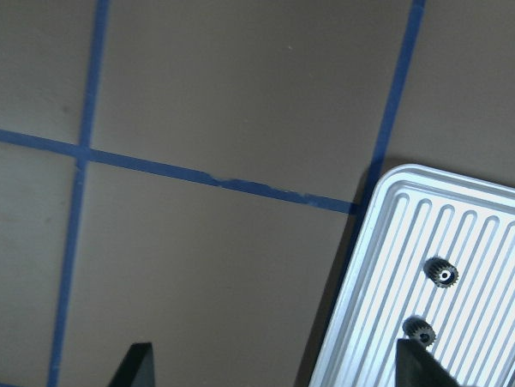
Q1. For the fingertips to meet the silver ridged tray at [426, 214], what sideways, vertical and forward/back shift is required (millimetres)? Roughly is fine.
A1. Relative to the gripper's fingertips, the silver ridged tray is positioned 141 mm to the right, 31 mm up and 179 mm forward.

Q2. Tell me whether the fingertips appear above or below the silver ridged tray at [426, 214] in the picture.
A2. In the picture, the fingertips are below the silver ridged tray at [426, 214].

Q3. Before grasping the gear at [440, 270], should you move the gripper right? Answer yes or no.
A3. yes

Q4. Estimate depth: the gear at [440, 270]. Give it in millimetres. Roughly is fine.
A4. The depth of the gear at [440, 270] is 335 mm.

